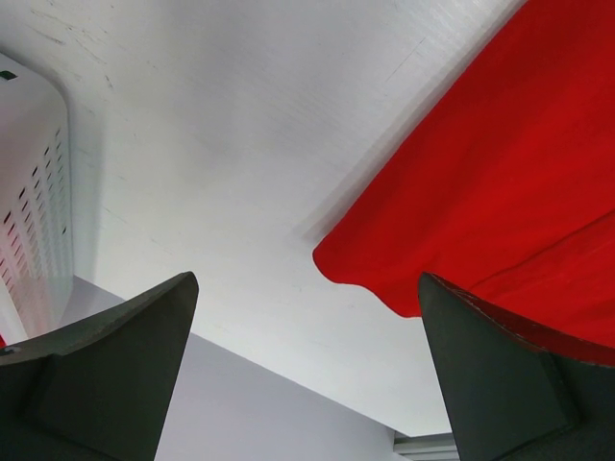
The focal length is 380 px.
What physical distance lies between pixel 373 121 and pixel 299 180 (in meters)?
0.05

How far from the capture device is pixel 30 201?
0.18 metres

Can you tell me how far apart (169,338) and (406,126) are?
129mm

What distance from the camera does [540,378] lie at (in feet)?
0.23

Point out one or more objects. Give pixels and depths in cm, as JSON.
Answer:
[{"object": "basket", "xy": [34, 221], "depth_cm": 20.1}]

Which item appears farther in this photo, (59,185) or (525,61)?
(59,185)

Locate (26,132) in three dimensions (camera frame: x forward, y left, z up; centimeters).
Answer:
(17.1, 12.5, 4.5)

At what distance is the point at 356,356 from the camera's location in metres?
0.35

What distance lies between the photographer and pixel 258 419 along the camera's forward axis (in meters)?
0.47

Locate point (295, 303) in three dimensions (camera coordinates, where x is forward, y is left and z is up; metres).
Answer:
(0.305, 0.005, -0.057)

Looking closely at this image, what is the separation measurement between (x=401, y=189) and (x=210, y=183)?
11.2 cm

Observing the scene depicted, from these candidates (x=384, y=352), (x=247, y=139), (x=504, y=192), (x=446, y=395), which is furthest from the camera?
(x=384, y=352)

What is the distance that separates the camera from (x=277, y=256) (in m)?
0.27

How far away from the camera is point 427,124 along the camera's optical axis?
0.16 metres

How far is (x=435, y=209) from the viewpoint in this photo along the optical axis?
0.19 m

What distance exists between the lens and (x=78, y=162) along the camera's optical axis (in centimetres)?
24.5

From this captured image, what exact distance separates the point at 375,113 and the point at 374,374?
27.8cm
